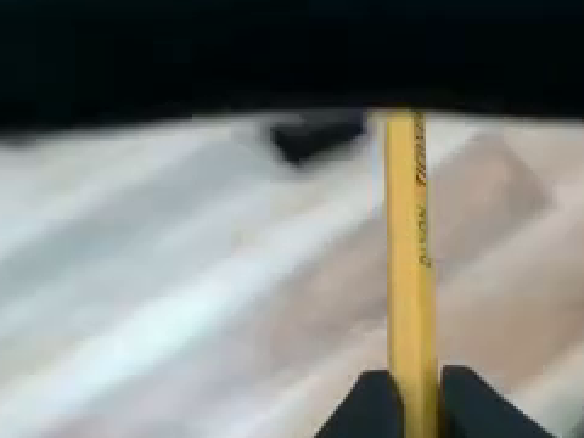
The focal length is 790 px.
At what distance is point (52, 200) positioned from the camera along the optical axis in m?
0.272

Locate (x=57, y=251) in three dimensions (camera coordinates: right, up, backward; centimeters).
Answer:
(-7.6, -1.1, -26.4)

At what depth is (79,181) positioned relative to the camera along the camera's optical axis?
27.6 cm

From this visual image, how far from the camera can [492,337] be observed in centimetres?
25.4

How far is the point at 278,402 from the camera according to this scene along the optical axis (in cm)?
24.3

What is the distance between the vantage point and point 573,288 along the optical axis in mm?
263

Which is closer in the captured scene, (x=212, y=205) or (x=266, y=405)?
(x=266, y=405)

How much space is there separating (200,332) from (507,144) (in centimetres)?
13.1

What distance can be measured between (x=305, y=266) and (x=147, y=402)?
0.220 feet

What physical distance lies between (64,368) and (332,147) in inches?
4.59

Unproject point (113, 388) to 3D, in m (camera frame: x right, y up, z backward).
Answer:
(-0.055, -0.052, -0.244)

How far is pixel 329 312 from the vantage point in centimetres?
25.6

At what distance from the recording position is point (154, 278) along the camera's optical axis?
0.260m

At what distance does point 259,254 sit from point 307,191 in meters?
0.029

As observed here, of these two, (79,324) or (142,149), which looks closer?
(79,324)

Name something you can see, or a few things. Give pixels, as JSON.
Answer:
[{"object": "thin yellow wooden pencil", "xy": [410, 193]}]

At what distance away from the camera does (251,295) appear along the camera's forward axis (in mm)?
259

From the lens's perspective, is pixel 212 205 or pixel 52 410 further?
pixel 212 205
